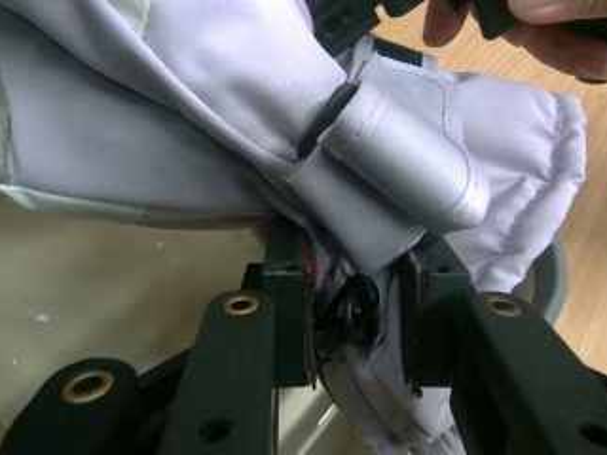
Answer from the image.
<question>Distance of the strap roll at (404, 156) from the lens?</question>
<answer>The strap roll at (404, 156) lies at roughly 3in from the camera.</answer>
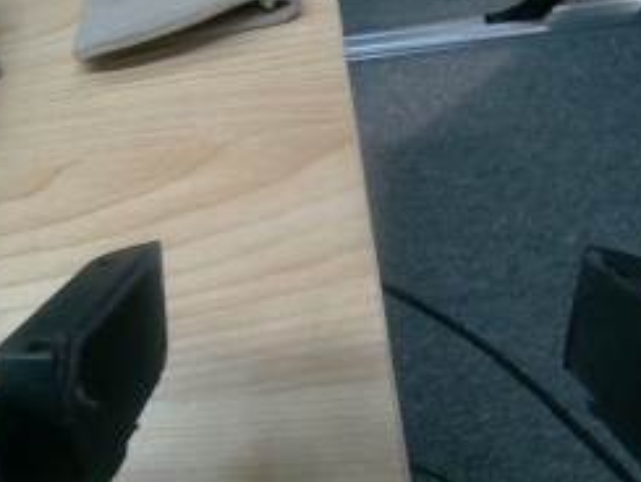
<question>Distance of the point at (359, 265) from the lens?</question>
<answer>The point at (359, 265) lies at roughly 6in from the camera.</answer>
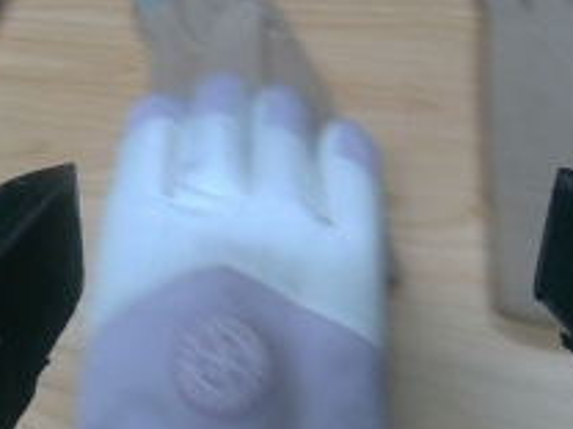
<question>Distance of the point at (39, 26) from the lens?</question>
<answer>The point at (39, 26) lies at roughly 14in from the camera.</answer>
